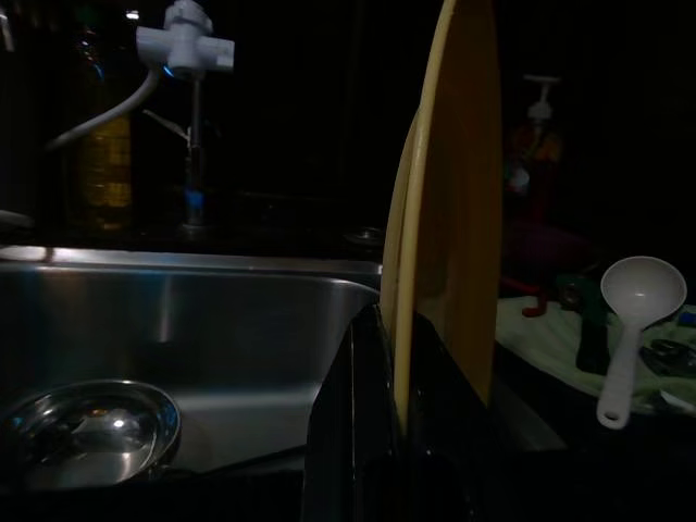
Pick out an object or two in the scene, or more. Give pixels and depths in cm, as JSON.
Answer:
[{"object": "yellow plate", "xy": [451, 219], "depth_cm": 17.9}]

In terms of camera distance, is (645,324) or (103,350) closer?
(645,324)

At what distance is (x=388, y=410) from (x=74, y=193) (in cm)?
64.7

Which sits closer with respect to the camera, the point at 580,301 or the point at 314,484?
the point at 314,484

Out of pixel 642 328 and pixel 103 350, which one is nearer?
pixel 642 328

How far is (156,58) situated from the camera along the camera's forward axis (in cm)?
39.1

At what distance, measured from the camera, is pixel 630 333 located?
0.400 m

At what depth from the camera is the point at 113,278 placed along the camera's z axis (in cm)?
53.5

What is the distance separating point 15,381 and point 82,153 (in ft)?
0.956

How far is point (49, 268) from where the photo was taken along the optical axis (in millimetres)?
519

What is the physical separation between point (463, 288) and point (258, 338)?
445mm

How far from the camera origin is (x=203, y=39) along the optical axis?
1.271 feet

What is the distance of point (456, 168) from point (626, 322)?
0.372m

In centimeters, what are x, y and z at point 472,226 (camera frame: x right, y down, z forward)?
(5.5, -1.3, 19.2)

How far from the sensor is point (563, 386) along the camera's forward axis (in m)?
0.348

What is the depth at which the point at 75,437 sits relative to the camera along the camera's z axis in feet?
1.545

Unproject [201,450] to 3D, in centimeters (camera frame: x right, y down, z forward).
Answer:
(-17.6, 23.5, 52.8)

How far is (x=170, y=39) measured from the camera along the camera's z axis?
1.255 ft
